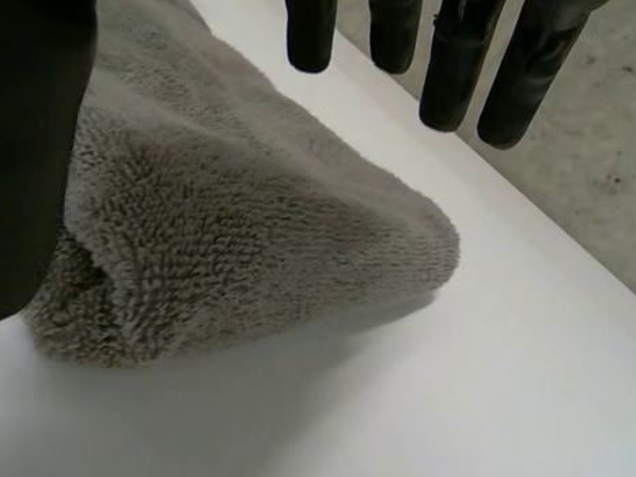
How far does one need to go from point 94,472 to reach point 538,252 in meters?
0.459

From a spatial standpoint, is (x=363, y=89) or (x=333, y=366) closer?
(x=333, y=366)

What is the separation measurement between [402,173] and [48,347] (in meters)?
0.346

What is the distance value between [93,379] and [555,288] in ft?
1.320

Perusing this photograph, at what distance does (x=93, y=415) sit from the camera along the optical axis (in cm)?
13.1

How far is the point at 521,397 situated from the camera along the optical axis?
27.4cm

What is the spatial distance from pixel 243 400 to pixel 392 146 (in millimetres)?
360

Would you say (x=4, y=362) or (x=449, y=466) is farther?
(x=449, y=466)

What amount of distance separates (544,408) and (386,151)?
25.3 cm

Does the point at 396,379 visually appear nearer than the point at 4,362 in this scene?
No

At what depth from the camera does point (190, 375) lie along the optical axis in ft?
0.516

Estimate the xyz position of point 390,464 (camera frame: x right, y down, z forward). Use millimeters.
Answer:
(25, 78, 185)

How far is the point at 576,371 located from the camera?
0.343m

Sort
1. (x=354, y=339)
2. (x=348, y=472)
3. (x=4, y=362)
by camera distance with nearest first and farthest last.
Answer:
(x=4, y=362), (x=348, y=472), (x=354, y=339)

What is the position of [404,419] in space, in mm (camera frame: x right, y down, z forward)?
(33, 70, 206)

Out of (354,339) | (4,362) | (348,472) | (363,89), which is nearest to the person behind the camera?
(4,362)

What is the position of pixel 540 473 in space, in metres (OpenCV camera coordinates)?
(0.097, 0.103, 0.235)

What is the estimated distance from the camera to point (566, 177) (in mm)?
636

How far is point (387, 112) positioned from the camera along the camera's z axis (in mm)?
573

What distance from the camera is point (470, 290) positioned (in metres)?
0.338

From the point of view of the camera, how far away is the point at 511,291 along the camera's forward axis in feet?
1.247

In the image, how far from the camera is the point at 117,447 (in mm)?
129

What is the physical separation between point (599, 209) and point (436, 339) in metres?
0.450
